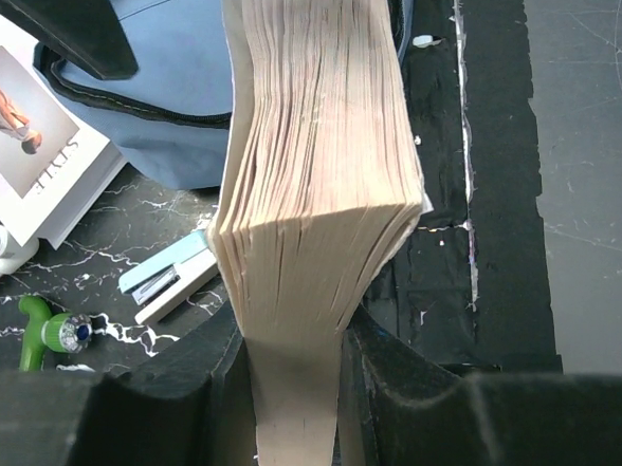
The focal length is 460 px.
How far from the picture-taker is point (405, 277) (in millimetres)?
386

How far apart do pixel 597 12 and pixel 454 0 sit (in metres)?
0.112

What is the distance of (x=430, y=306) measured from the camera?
378mm

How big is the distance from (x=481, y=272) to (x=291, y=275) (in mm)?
317

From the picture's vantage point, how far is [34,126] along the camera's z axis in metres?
0.449

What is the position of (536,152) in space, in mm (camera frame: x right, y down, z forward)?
(181, -64, 367)

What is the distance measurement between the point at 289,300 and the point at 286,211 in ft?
0.068

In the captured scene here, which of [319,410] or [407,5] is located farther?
[407,5]

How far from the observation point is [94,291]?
18.06 inches

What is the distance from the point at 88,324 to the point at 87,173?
148 millimetres

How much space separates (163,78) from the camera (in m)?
0.356

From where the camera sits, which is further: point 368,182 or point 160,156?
point 160,156

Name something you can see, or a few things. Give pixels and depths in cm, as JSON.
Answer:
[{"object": "thick paperback book", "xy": [318, 136], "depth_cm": 8.6}, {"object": "light-blue stapler", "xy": [170, 279], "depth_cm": 41.2}, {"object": "white book", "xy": [22, 136], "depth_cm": 45.2}]

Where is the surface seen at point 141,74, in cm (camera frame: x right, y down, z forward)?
(-13.5, -12.6, 36.1)

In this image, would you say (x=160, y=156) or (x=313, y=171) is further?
(x=160, y=156)

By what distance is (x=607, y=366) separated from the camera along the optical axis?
33.8 cm

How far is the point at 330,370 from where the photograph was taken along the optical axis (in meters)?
0.107

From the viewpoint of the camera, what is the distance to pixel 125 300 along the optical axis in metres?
0.448
